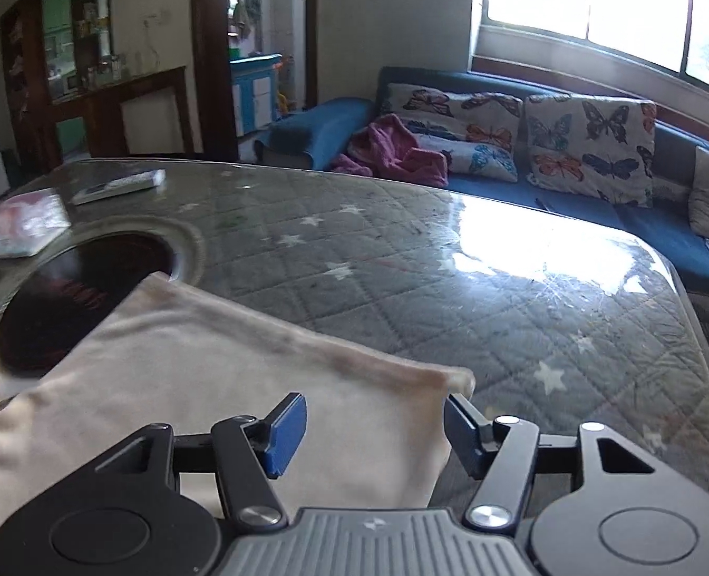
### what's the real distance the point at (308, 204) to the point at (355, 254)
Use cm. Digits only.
12.1

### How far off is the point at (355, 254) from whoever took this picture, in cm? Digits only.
36.4

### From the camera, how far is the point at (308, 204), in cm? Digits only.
44.9

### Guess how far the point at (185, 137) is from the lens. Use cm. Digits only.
228.4

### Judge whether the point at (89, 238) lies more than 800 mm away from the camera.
No

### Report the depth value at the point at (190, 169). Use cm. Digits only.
57.6

